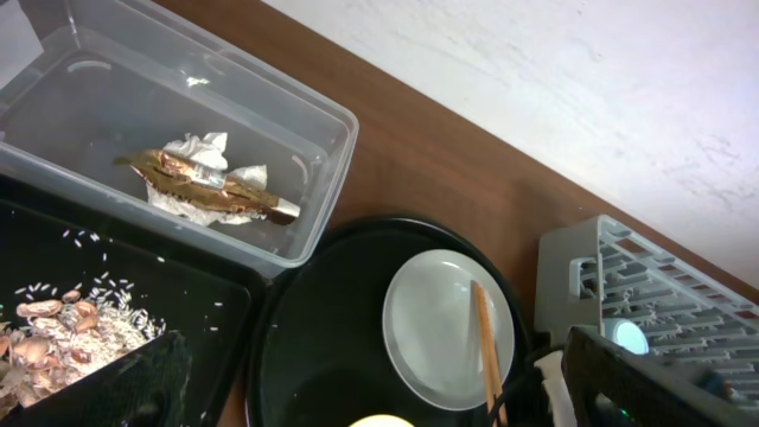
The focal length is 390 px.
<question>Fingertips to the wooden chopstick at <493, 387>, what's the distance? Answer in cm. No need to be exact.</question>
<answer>~42cm</answer>
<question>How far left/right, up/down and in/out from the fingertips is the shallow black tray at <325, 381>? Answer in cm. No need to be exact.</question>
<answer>Left 6cm / down 26cm / forward 22cm</answer>
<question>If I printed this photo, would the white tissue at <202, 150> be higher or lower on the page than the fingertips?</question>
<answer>Higher</answer>
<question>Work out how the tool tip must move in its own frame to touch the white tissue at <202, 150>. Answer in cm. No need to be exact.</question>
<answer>Left 18cm / down 4cm / forward 30cm</answer>
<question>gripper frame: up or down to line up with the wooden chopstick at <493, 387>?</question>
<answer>Down</answer>
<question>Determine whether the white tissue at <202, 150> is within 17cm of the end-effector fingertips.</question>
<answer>No</answer>
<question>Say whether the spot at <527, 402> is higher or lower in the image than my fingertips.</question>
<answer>Lower</answer>
